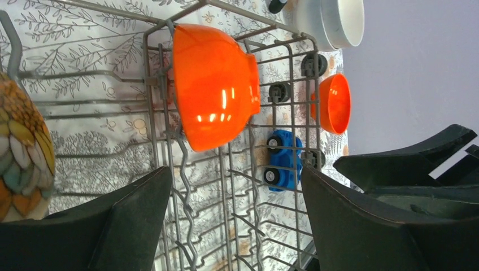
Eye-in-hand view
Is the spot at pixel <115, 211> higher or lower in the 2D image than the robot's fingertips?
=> lower
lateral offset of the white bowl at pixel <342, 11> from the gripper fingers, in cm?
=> 15.1 cm to the right
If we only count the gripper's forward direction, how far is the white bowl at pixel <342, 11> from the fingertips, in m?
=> 0.289 m
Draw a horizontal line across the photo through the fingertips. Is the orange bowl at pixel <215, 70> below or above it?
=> above
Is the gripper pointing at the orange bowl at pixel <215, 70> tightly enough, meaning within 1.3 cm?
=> no
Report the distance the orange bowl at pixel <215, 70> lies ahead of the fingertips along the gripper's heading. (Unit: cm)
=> 6.6 cm
